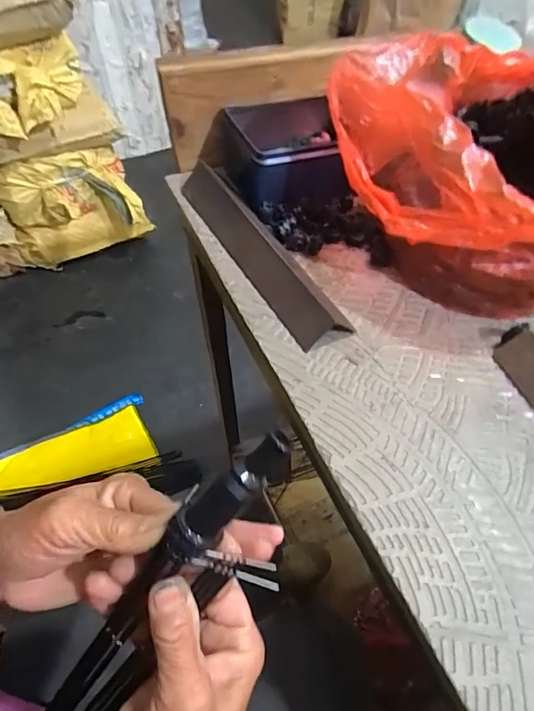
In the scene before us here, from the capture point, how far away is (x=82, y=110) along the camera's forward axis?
4.909ft

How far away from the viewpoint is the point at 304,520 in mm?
948

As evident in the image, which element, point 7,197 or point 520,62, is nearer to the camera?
point 520,62

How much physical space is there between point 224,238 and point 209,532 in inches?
12.62

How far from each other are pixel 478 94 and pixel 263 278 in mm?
321

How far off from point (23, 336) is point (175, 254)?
0.577 metres

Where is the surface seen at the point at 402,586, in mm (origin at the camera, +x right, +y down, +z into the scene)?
(82, 140, 246)

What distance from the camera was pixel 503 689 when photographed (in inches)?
8.39

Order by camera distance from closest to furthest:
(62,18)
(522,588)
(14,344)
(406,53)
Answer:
(522,588)
(406,53)
(62,18)
(14,344)

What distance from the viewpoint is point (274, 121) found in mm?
513

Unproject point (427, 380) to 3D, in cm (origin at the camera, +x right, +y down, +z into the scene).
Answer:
(13.1, 2.1, 34.6)

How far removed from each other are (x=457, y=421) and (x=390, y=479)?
0.255 ft

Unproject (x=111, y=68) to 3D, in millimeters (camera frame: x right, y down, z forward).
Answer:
(-604, -1127, 1994)

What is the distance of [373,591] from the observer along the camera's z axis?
82.2cm

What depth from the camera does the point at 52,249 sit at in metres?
1.648

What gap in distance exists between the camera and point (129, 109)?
6.741ft

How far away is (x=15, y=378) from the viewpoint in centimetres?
139.1

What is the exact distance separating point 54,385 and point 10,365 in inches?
5.61

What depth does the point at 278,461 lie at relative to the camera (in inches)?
41.68

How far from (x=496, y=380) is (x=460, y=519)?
13.1cm

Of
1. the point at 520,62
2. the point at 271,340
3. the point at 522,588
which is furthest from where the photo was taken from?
the point at 520,62

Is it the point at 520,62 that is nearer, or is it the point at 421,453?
the point at 421,453

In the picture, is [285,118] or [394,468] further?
[285,118]
